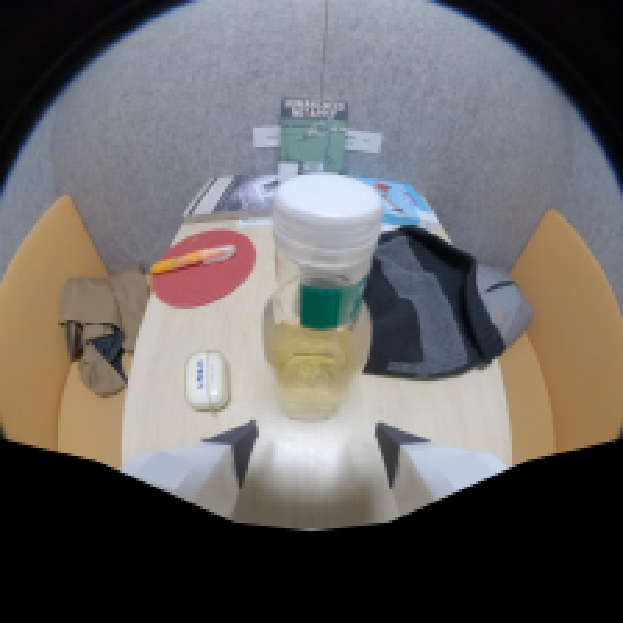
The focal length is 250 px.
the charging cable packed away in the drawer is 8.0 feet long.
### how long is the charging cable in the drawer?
8.0 feet

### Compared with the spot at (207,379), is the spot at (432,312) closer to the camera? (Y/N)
N

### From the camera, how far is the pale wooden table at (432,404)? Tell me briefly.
It's roughly 22.6 centimetres from the lens.

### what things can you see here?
there's a bottle with a white lid, a red mat with an orange pen on it, a small white case, a dark grey and black fabric item, a tan cloth item, and some books or magazines on a table between two seats.

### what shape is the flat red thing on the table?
it's round, like a flat disc.

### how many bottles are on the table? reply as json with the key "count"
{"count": 1}

